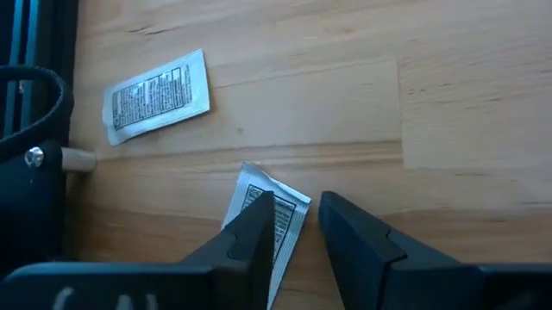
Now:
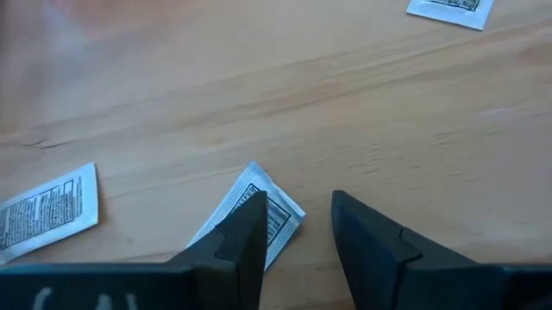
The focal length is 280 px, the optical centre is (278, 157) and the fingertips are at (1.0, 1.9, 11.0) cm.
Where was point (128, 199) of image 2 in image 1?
[240, 89]
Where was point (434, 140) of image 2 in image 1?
out of view
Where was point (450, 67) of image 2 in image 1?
out of view
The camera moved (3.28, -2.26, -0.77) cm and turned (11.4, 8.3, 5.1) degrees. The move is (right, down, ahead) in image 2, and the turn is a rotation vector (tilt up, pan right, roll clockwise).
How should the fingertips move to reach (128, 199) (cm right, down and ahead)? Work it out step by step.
Same point in image 1: (240, 89)
Lens distortion: small
Corrected for the turn = (240, 89) rotated by (-11.4, -8.3, -5.1) degrees = (196, 150)
Shift in x = 196 - 128 = 68 px
Pixels from centre = 196 - 278 = -82 px
Depth = (focal length * move right - pixels from centre * move ahead) / shift = (280 * 3.28 - (-82) * (-0.77)) / 68 = (918.4 - 63.14) / 68 = 855.26 / 68 = 12.6 cm
Right of the camera = (x - centre x) * depth / focal length = (128 - 278) * 12.6 / 280 = -6.8 cm
Down from the camera = (y - centre y) * depth / focal length = (199 - 157) * 12.6 / 280 = 1.9 cm
Offset = (right, down, depth) - fingertips = (-6.8, 1.9, 12.6) - (1.0, 1.9, 11.0) = (-7.8, 0.0, 1.6) cm
Between the fingers? no
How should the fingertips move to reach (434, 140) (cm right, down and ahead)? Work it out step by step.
Same point in image 1: out of view, so can't triangulate
Depth ~ 10.0 cm
Right of the camera = (x - centre x) * depth / focal length = (434 - 278) * 10.0 / 280 = 5.6 cm
Down from the camera = (y - centre y) * depth / focal length = (140 - 157) * 10.0 / 280 = -0.6 cm
Offset = (right, down, depth) - fingertips = (5.6, -0.6, 10.0) - (1.0, 1.9, 11.0) = (4.6, -2.5, -1.0) cm
Between the fingers? no
